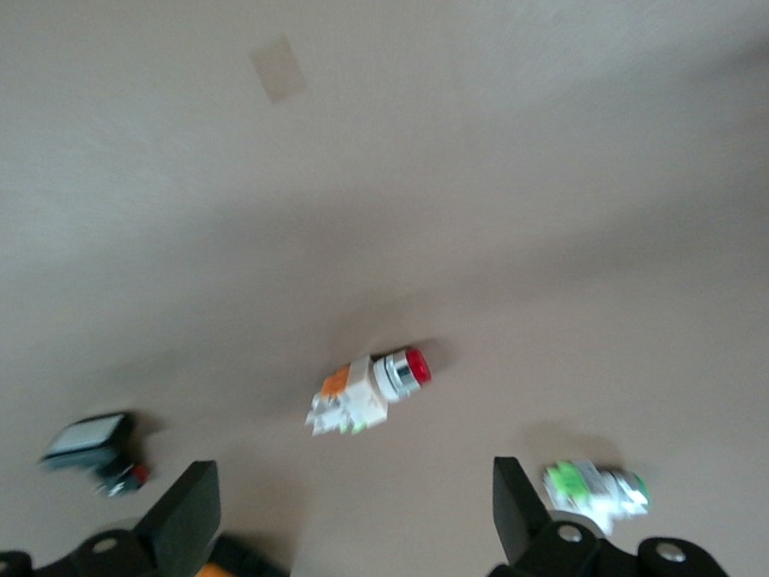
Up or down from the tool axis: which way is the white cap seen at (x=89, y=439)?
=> down
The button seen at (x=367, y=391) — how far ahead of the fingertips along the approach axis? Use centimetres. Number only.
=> 12.4
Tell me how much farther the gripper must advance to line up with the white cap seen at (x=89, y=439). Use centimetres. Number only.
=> 14.7
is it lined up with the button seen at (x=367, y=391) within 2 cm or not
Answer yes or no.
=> yes
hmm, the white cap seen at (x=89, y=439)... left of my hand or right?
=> left
